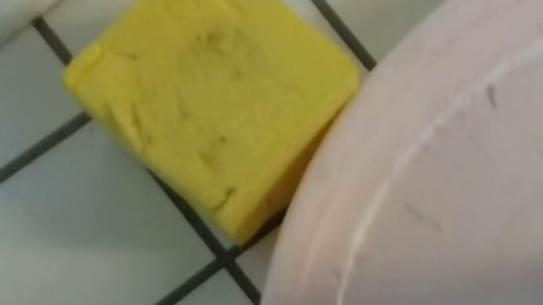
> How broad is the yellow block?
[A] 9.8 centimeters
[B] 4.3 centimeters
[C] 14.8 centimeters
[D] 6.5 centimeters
B
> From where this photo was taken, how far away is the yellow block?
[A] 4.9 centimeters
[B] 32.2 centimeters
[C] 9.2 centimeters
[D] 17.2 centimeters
D
